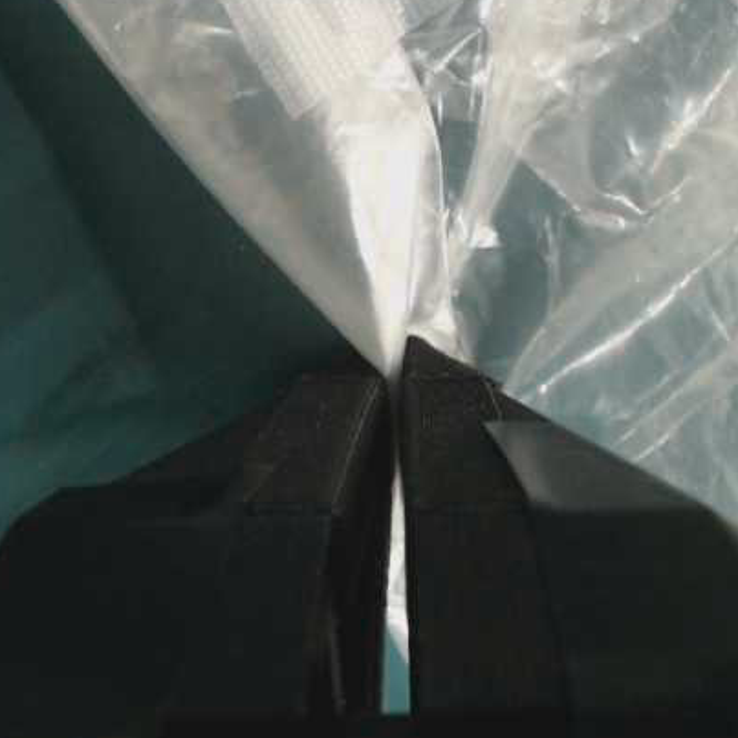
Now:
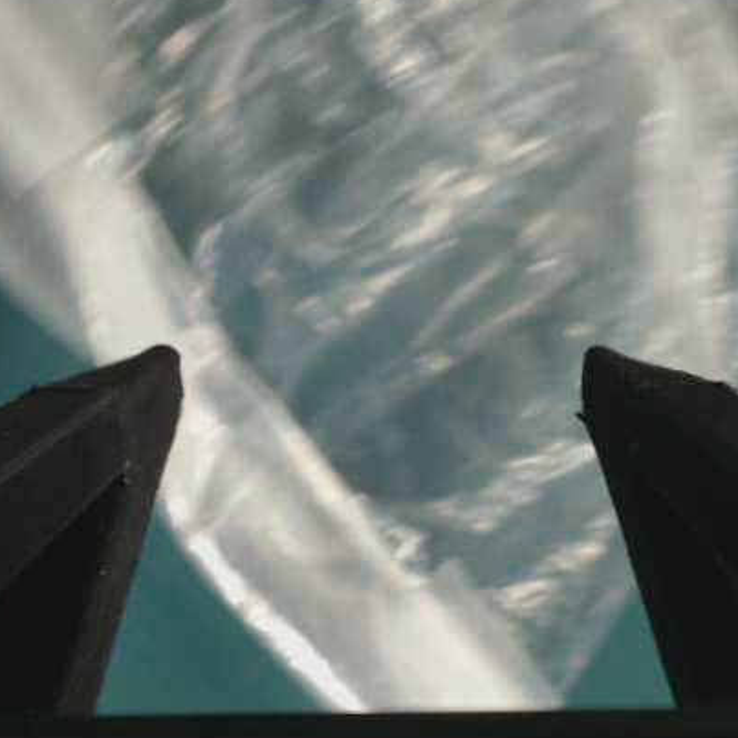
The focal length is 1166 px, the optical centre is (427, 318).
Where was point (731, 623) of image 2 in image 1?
on the gripper
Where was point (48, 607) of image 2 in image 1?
on the gripper
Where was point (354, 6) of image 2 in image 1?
out of view
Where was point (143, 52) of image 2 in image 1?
out of view
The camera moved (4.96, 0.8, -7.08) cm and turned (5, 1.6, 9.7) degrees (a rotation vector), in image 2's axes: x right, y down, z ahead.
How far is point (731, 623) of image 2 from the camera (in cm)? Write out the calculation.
In image 1: it moves with the camera, so can't triangulate
Depth: about 12.5 cm
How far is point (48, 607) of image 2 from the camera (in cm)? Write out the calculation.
In image 1: it moves with the camera, so can't triangulate
Depth: about 12.6 cm
